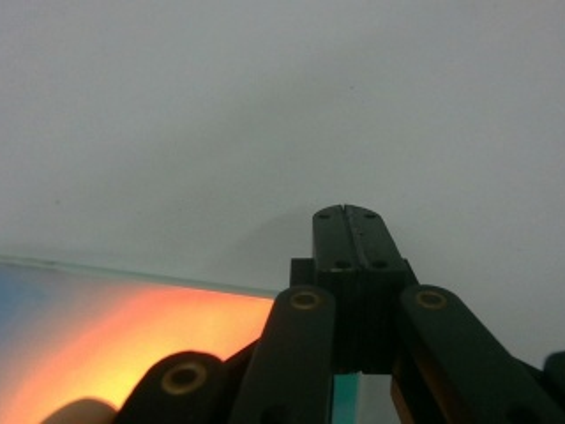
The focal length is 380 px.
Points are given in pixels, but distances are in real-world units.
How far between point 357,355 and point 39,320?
0.10 metres

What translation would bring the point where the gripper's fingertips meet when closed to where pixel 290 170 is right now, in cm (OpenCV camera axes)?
(-1.6, -2.1, 2.5)

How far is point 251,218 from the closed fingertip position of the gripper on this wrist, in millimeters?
35

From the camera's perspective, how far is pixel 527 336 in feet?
0.35

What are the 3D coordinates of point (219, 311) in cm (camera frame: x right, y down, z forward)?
(-1.7, 2.8, 10.9)

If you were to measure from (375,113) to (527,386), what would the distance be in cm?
11.2

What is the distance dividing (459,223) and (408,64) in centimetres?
7.0

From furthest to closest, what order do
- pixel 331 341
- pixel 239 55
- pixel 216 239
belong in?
pixel 239 55 > pixel 216 239 > pixel 331 341

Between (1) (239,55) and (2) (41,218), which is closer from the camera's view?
(2) (41,218)

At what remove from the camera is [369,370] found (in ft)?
0.25

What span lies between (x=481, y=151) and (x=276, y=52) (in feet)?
0.30

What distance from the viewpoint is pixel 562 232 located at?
0.12 m

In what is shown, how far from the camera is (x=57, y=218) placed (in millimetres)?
137

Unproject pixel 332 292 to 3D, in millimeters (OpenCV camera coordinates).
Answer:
(10, 16, 76)

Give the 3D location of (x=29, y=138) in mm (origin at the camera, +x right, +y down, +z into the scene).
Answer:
(-96, -28, 152)

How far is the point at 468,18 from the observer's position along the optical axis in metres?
0.16

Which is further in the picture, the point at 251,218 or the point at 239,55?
the point at 239,55

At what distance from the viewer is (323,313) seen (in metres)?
0.07

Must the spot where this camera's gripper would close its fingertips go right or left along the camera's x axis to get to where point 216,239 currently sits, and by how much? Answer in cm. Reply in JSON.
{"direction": "left", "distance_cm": 4.1}

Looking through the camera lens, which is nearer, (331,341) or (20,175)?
(331,341)

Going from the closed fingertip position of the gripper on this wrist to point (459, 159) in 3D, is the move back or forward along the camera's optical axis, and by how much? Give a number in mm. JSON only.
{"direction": "forward", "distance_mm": 21}

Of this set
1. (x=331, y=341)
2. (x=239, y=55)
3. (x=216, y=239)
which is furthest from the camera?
(x=239, y=55)

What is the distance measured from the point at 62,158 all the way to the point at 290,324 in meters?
0.12

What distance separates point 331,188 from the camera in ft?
0.43

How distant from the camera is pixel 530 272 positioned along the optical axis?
114mm

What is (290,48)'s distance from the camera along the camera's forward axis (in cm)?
16.0

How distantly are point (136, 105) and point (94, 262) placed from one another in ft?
0.21
